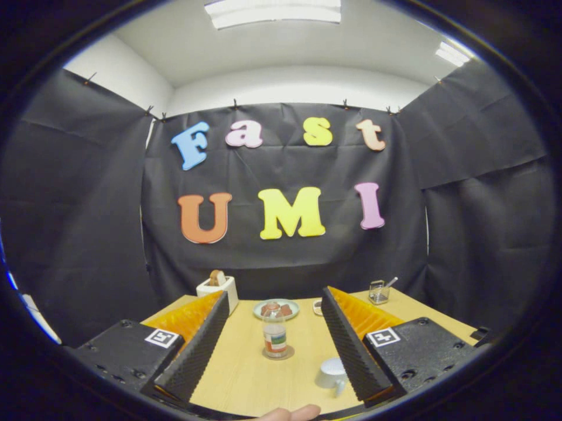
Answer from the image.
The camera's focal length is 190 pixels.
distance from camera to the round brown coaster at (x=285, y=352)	382 millimetres
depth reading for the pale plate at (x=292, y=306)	691 millimetres
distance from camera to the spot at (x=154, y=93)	1176 millimetres
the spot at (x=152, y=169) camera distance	993 millimetres
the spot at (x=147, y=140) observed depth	1017 millimetres
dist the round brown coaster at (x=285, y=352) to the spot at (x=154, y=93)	2271 millimetres
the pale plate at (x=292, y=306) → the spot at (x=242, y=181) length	763 millimetres
